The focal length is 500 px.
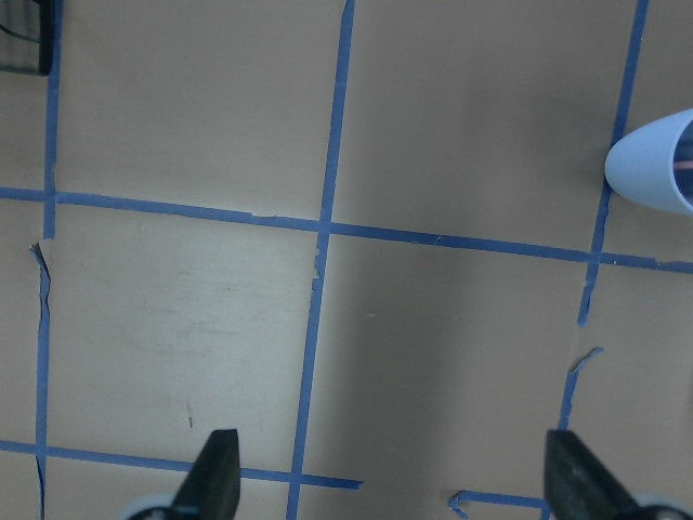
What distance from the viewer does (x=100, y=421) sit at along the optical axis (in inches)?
18.20

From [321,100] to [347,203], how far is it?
8.9 cm

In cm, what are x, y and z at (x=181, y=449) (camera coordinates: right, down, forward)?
(-15.8, 17.7, 46.6)

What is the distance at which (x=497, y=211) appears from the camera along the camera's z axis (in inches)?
17.16

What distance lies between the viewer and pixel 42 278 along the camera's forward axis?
1.453 feet

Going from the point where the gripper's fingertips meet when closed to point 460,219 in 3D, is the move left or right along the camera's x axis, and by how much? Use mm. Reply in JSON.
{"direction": "right", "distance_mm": 84}

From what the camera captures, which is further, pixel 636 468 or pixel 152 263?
pixel 636 468

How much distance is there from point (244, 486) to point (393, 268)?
0.251 meters

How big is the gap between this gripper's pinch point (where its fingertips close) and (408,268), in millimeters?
289

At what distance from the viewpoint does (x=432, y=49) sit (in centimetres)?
41.7

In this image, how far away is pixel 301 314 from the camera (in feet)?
1.471

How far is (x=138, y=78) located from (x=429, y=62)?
24.4cm

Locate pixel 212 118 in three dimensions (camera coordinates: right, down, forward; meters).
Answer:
(-0.117, -0.119, 0.424)

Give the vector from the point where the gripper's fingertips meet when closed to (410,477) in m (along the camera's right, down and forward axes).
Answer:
(0.044, 0.147, 0.310)

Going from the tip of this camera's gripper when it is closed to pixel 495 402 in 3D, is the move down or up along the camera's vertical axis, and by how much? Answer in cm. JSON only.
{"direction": "down", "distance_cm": 7.3}

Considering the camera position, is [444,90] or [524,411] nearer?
[444,90]

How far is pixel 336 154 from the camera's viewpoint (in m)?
0.429

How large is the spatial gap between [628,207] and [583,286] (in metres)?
0.079

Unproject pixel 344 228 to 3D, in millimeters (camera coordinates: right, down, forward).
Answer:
(-6, -27, 438)

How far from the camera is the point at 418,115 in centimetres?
42.4

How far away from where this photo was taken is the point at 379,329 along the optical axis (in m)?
0.451

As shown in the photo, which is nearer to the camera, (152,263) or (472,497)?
(152,263)

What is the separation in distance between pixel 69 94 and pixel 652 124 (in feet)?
1.521

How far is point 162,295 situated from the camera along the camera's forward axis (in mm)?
445

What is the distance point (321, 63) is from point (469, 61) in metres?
0.124
